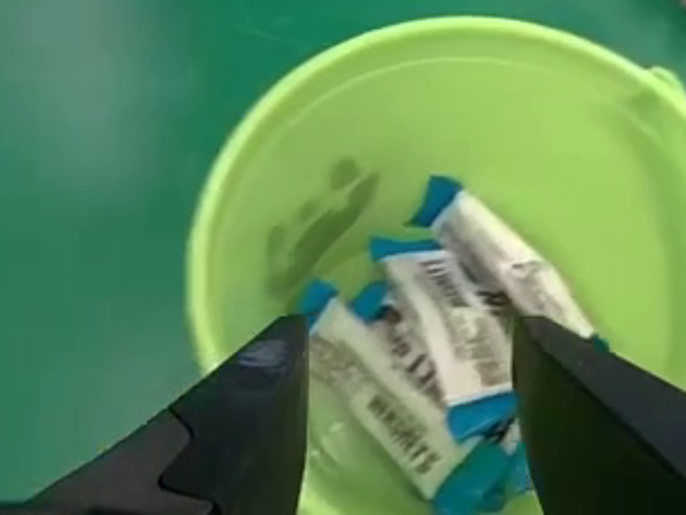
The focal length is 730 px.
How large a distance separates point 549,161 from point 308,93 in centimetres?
8.7

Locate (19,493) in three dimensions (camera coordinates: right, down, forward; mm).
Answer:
(-114, 83, 262)

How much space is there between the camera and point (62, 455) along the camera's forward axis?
26.8 centimetres

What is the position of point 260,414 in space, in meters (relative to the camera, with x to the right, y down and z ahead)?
(-0.008, 0.016, 0.074)

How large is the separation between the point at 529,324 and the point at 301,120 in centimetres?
12.0

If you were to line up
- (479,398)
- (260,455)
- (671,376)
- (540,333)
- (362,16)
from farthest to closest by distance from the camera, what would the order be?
(362,16) → (479,398) → (671,376) → (540,333) → (260,455)

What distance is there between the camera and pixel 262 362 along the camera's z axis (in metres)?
0.088

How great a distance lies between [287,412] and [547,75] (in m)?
0.162

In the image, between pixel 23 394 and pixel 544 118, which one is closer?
pixel 544 118

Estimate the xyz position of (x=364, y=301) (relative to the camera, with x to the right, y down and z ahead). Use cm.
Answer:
(0.8, 1.6, 27.9)

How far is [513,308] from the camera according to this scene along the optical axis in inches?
10.36

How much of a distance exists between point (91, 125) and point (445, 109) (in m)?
0.170

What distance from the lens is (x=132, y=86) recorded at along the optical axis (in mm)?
331

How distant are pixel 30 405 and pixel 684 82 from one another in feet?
1.042

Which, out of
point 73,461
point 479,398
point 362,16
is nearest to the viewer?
point 479,398

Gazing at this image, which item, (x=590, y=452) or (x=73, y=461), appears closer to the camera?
(x=590, y=452)

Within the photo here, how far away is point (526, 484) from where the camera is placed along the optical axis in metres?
0.241

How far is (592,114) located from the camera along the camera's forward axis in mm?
216

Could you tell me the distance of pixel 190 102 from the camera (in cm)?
32.9

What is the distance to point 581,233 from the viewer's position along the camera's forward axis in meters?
0.251

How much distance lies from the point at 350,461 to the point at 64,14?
0.246 m

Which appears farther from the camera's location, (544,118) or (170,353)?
(170,353)

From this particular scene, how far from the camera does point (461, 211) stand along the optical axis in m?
0.265
